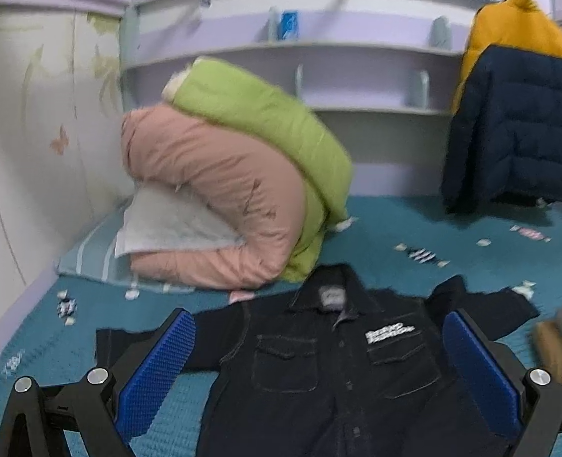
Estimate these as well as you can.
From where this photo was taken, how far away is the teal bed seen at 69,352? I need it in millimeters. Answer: Roughly 534mm.
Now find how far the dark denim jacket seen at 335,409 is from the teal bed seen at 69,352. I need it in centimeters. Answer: Roughly 57.5cm.
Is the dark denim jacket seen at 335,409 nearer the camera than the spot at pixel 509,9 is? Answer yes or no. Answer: Yes.
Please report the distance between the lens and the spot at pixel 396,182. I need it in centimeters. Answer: Roughly 120.1cm.
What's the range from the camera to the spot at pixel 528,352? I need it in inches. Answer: Roughly 17.2in.
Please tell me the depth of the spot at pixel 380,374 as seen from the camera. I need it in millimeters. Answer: Roughly 475mm.
